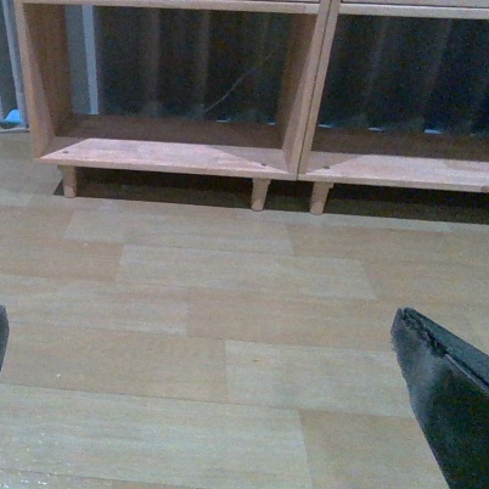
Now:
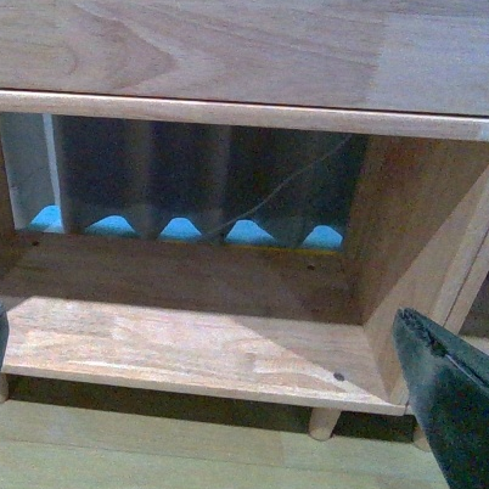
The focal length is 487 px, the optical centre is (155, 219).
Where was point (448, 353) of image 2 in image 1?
on the gripper
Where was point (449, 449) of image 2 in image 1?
on the gripper
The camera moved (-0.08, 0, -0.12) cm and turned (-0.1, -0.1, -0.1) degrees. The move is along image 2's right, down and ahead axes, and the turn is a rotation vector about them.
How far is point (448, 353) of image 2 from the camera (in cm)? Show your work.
Same point in image 1: it moves with the camera, so can't triangulate
Depth ~ 8.5 cm
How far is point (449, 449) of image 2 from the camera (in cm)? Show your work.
Same point in image 1: it moves with the camera, so can't triangulate
Depth ~ 8.5 cm
